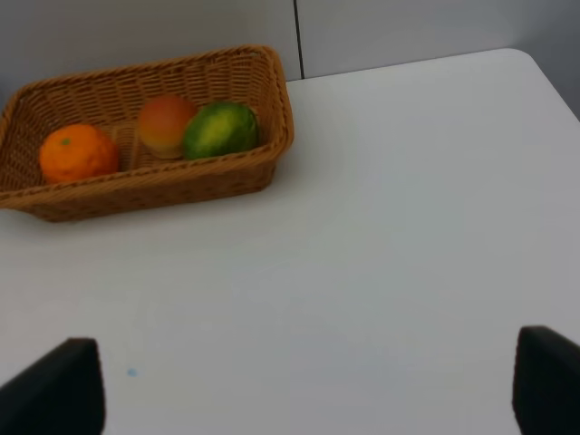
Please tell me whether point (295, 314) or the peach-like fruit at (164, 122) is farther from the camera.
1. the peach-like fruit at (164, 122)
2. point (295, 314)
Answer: 1.
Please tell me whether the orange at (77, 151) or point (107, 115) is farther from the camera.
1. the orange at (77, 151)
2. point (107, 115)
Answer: 2.
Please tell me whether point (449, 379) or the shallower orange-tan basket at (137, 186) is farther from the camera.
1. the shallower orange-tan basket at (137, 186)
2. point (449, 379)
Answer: 1.
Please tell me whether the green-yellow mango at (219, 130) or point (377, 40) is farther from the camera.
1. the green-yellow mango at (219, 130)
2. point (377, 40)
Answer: 2.
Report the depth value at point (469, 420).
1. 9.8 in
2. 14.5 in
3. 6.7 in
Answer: 2.
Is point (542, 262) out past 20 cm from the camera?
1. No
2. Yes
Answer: 2.
